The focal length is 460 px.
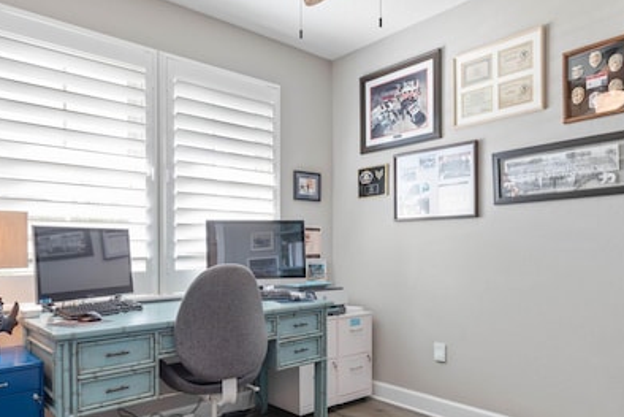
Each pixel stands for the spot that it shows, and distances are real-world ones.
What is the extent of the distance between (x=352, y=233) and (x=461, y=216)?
3.20 ft

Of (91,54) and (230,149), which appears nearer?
(91,54)

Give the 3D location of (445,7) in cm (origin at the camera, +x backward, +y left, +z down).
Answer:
(-325, -88, -132)

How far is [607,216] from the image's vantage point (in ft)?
8.22

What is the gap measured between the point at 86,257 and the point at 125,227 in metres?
0.45

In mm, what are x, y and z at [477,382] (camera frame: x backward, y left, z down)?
(-2919, -1050, 1121)

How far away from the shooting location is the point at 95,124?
2.60 m

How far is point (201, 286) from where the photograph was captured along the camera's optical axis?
199cm

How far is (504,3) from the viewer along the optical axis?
3.01 meters

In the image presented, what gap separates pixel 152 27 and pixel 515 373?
10.1 feet

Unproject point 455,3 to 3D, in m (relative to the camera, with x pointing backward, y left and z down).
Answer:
(-3.22, -0.93, -1.33)

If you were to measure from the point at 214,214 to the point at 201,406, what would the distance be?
1293 millimetres

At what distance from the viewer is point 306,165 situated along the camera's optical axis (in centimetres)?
381

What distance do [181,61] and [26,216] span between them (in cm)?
152

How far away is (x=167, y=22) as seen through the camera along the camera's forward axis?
119 inches

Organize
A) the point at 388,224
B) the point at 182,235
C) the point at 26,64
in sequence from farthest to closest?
1. the point at 388,224
2. the point at 182,235
3. the point at 26,64

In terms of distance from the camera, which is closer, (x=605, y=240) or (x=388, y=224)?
(x=605, y=240)

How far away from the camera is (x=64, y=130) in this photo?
8.11 feet

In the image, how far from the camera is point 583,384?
251 cm

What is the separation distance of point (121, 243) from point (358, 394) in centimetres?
202

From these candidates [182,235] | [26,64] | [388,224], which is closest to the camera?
[26,64]

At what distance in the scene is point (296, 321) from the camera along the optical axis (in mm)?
2603
